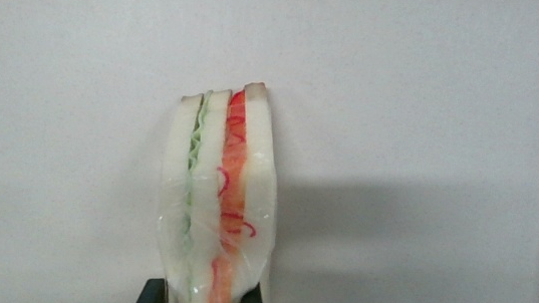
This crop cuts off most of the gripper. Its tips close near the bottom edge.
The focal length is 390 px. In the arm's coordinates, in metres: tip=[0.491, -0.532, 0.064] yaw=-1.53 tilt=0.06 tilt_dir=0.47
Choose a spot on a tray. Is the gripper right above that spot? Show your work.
Tray: pixel (432, 60)
Where the gripper would land: (204, 299)
Offset right in the image ≈ 0.118 m
Offset up in the image ≈ 0.106 m
Image right, in the arm's axes = (cos(yaw), sin(yaw)) = (cos(-1.53), sin(-1.53)) = (0.041, -0.999)
Image up, in the arm's axes = (-sin(yaw), cos(yaw)) = (0.999, 0.041)
Move = offset right * image right + offset up * image up = 0.118 * (0.041, -0.999) + 0.106 * (0.999, 0.041) = (0.111, -0.114) m
New position = tip + move = (0.491, -0.532) + (0.111, -0.114) = (0.602, -0.646) m
Length of the move = sqrt(0.111^2 + (-0.114)^2) = 0.159 m
Lined up (within 0.02 m)? 0.159 >= 0.02, so no
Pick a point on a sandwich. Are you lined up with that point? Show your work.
Sandwich: pixel (219, 230)
Where the gripper would land: (204, 299)
Offset right in the image ≈ 0.007 m
Offset up in the image ≈ 0.033 m
Image right, in the arm's axes = (cos(yaw), sin(yaw)) = (cos(-1.53), sin(-1.53)) = (0.041, -0.999)
Image up, in the arm's axes = (-sin(yaw), cos(yaw)) = (0.999, 0.041)
Move = offset right * image right + offset up * image up = 0.007 * (0.041, -0.999) + 0.033 * (0.999, 0.041) = (0.033, -0.006) m
New position = tip + move = (0.491, -0.532) + (0.033, -0.006) = (0.524, -0.538) m
Length of the move = sqrt(0.033^2 + (-0.006)^2) = 0.034 m
Lined up (within 0.02 m)? 0.034 >= 0.02, so no
